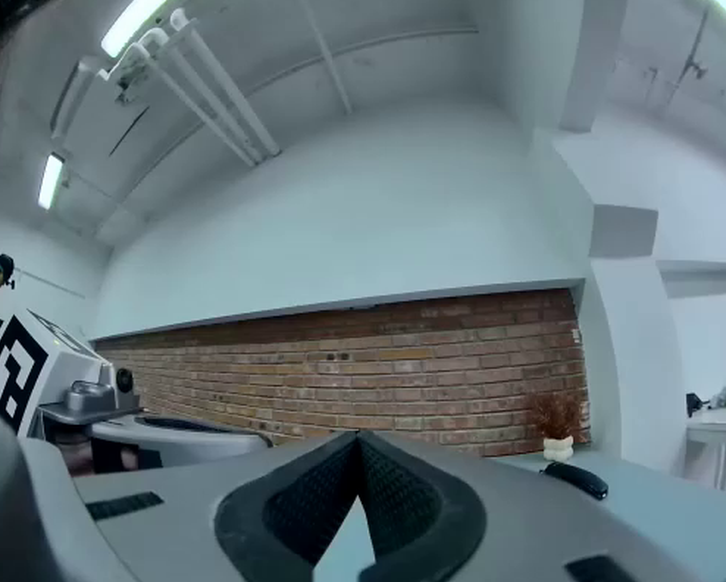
Let me know the depth of the point at (225, 288). I need it in centimeters.
Answer: 125.7cm
Distance of the point at (343, 219) from the lens in centimeters?
Answer: 117.2cm
What's the depth of the point at (303, 426) in this frame in centimeters?
Answer: 91.4cm
